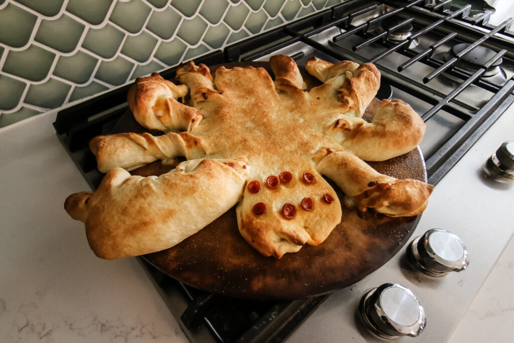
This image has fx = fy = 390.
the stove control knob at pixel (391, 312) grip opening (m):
0.046
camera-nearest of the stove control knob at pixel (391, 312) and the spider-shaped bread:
stove control knob
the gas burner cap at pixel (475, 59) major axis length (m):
0.076
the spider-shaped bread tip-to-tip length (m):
0.355
